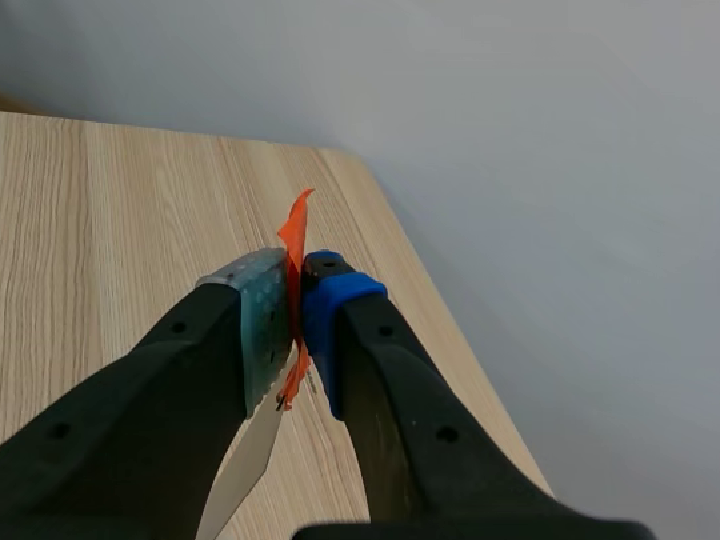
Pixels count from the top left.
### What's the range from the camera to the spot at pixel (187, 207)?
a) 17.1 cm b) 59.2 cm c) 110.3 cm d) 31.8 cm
b

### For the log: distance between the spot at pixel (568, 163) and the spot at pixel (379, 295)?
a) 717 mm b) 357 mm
a

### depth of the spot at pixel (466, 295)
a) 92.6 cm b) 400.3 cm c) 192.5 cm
a

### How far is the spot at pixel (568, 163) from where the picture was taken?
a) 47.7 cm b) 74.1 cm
b

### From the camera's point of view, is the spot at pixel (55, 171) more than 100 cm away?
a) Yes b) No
b

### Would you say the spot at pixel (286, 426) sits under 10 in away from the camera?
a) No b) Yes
a

